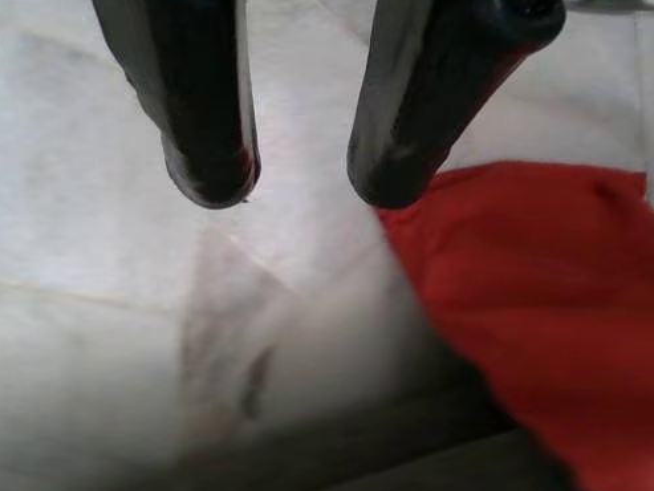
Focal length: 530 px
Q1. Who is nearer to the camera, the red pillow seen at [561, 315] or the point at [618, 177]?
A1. the red pillow seen at [561, 315]

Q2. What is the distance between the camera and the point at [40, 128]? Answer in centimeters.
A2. 56.0 cm

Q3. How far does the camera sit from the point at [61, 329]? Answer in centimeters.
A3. 61.1 cm

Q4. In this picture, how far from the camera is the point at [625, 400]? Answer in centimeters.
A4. 35.3 cm

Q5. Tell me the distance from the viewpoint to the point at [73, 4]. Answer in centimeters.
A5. 54.5 cm

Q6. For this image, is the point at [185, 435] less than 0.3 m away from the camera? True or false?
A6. false

